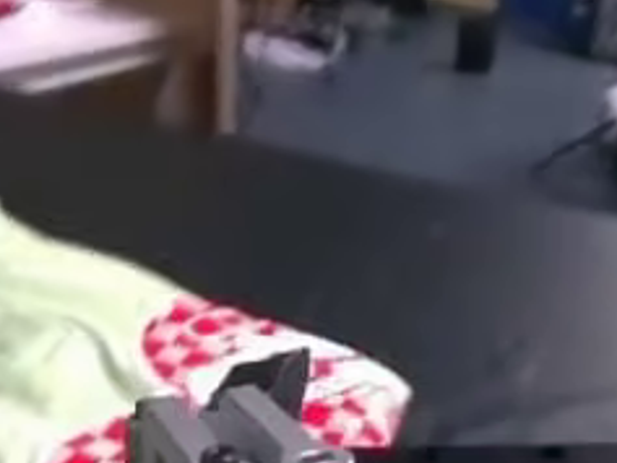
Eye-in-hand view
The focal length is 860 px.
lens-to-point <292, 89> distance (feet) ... 12.9
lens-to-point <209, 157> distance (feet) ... 2.2
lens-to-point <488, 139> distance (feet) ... 11.6
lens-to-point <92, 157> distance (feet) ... 2.1
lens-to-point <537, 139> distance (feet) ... 11.8
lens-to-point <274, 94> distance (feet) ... 12.5
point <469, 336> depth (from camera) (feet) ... 1.5
